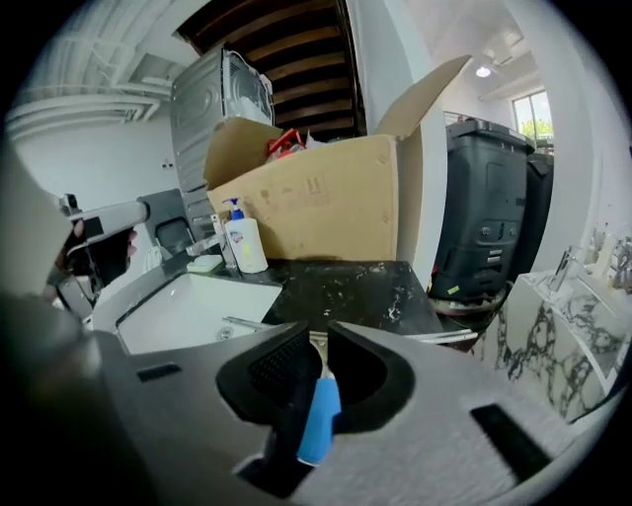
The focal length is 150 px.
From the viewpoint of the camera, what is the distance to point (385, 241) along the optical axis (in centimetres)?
32.8

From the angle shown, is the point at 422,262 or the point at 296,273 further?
the point at 422,262

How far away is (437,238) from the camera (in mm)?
482

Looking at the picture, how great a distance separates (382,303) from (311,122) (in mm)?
2247

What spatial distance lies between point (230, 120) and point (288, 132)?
0.17m

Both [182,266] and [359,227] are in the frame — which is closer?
[359,227]

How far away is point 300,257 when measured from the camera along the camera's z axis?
1.352 ft

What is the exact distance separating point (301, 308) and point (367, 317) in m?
0.11

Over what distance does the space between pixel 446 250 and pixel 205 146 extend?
52.82 inches

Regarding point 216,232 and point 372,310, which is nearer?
point 372,310

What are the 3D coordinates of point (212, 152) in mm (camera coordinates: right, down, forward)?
(-295, -270, 324)

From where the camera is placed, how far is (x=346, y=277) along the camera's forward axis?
31.9 centimetres

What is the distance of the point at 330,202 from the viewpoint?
30.2 centimetres

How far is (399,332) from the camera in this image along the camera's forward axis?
17.8 centimetres

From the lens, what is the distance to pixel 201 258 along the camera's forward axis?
0.47 meters

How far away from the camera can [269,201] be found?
1.095ft

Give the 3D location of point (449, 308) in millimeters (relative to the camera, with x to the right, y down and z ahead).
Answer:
(755, 344, 648)
